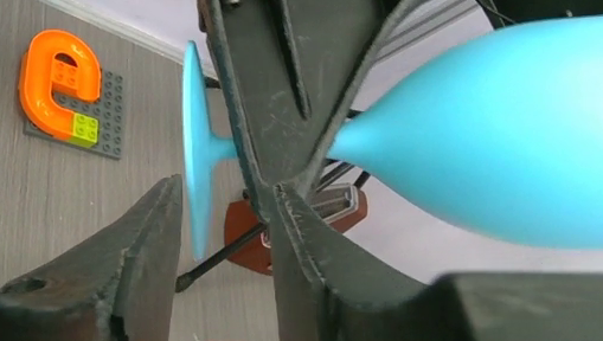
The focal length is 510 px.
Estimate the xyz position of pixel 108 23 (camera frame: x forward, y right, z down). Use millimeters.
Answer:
(722, -288, -220)

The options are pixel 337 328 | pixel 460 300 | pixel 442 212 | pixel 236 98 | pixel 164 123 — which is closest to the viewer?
pixel 460 300

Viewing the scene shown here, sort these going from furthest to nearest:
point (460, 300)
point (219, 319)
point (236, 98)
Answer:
point (219, 319), point (236, 98), point (460, 300)

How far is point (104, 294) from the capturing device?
66 millimetres

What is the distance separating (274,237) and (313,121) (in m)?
0.053

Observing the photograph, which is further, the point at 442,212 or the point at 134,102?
the point at 134,102

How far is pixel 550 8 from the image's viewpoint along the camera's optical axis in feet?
1.673

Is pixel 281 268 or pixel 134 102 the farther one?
pixel 134 102

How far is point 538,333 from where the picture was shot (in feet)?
0.116

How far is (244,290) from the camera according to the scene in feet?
2.441

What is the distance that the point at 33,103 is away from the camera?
54.1 centimetres

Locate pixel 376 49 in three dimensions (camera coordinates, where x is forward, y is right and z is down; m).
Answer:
(0.168, 0.024, -0.040)

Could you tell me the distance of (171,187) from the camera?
0.132m

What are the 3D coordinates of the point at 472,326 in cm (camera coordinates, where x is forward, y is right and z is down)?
(3.5, 1.1, 1.0)

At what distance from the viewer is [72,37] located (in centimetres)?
61.2

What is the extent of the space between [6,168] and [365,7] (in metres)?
0.489

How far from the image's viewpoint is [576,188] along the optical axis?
16.1cm

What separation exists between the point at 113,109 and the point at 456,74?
574 millimetres

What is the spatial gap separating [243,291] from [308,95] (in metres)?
0.611

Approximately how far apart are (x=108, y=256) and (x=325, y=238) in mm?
40

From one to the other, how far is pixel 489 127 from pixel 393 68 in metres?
0.844

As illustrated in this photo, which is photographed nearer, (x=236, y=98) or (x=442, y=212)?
(x=236, y=98)

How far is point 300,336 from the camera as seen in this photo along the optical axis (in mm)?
85
